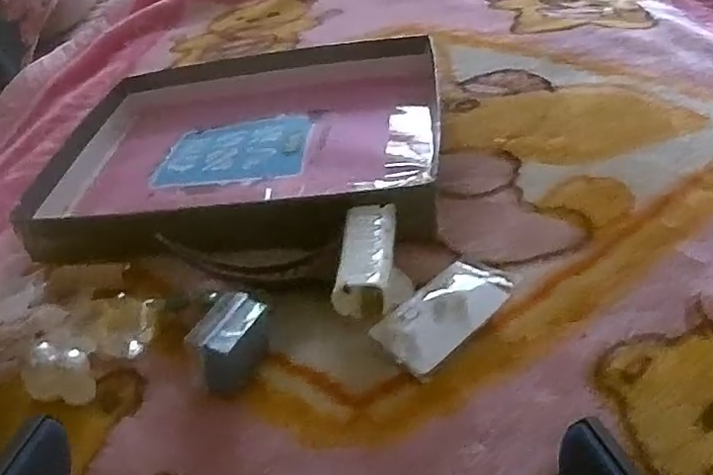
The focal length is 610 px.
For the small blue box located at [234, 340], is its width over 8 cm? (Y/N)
N.
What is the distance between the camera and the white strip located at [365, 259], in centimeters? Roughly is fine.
30 cm.
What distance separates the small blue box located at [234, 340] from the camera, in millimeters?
281 mm.
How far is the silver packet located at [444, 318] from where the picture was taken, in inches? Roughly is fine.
11 in.
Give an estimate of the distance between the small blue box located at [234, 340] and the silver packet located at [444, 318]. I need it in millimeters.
101 mm.
